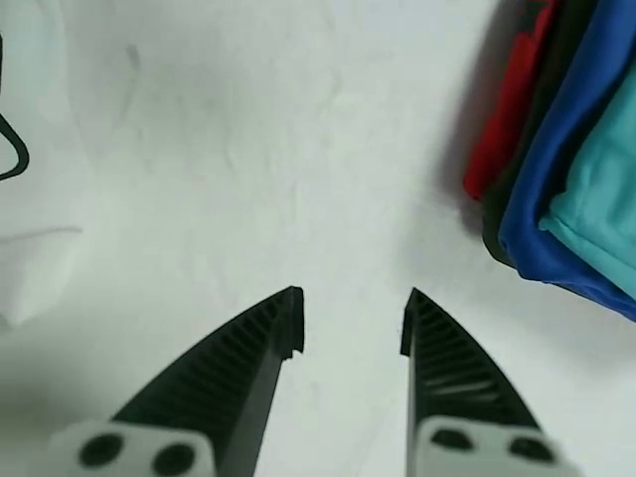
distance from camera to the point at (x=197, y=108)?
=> around 21.9 cm
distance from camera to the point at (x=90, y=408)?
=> around 22.8 cm
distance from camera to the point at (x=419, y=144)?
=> around 23.3 cm
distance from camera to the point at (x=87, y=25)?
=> around 21.0 cm
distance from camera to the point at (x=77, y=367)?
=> around 22.5 cm
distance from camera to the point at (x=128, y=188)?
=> around 22.0 cm
